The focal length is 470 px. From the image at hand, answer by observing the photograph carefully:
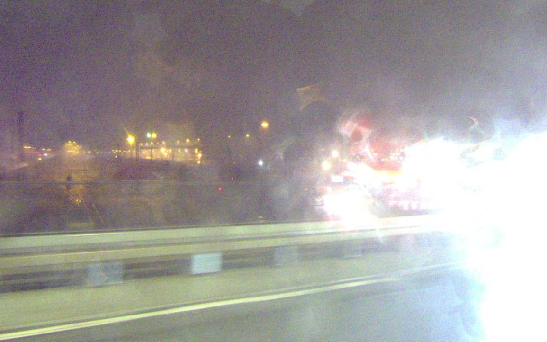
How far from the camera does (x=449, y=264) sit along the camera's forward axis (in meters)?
7.65

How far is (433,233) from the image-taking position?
9.88 meters

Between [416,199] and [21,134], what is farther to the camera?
[21,134]

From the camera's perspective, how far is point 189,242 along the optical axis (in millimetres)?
5797

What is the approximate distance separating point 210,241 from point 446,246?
503 centimetres

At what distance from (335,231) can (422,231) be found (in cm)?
384

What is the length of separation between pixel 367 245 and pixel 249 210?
2.63m

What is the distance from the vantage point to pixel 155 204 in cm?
867

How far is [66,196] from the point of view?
25.3 ft

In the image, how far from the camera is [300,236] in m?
6.78

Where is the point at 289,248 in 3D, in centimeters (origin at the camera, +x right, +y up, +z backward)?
(26, -123, -777)

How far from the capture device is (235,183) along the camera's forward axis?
962cm

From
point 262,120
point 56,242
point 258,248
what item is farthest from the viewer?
point 262,120

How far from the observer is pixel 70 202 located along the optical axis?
307 inches

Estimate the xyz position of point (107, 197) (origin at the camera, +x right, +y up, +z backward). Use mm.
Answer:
(-2943, -447, -8139)

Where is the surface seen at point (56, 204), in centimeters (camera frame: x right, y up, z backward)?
(-360, -53, -757)

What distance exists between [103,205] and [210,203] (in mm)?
2048

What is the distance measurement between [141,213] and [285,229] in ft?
10.1

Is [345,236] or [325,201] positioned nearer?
[345,236]

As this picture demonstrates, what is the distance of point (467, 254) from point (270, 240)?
3955mm

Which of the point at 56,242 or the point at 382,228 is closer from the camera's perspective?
the point at 56,242

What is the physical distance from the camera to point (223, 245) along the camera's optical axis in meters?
6.06

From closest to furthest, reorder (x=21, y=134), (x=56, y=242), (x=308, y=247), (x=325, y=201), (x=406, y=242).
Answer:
(x=56, y=242) < (x=308, y=247) < (x=406, y=242) < (x=325, y=201) < (x=21, y=134)
